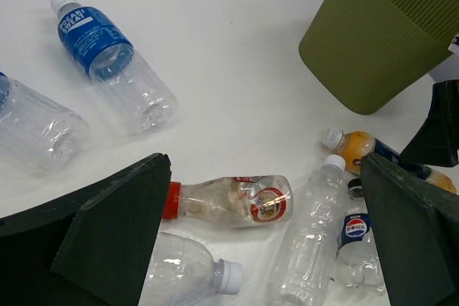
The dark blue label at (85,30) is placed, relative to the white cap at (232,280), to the left in this shot.
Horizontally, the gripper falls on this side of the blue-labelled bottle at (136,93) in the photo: right
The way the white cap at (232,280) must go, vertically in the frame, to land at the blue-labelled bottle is up.
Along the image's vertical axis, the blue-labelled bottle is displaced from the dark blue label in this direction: down.
